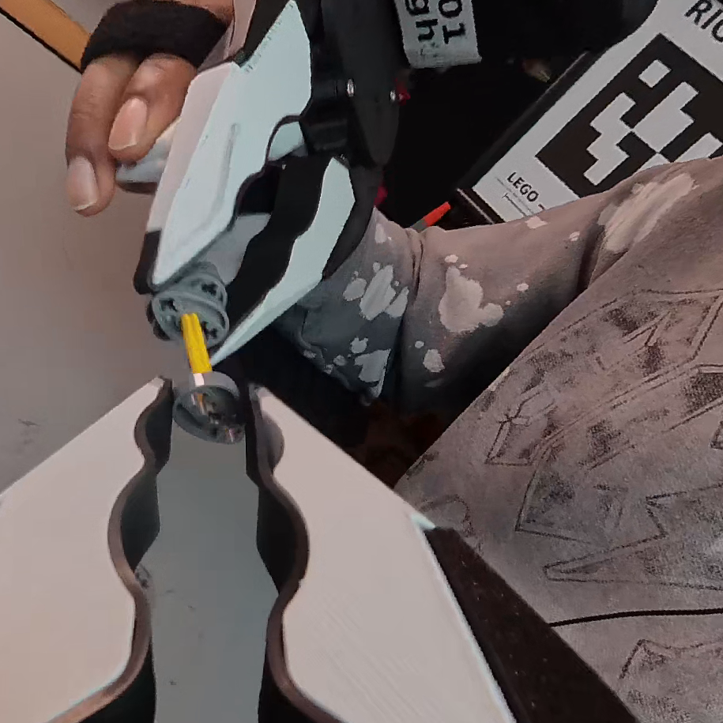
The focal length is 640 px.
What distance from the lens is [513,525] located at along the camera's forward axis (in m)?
0.310

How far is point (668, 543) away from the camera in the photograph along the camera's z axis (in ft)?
0.877

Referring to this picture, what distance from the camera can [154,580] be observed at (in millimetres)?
235

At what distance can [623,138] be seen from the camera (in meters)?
0.822

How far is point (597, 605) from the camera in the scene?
0.266 meters

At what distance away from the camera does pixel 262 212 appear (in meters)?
0.232

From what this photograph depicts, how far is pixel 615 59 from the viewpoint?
0.824 meters

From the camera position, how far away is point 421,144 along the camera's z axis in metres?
1.305
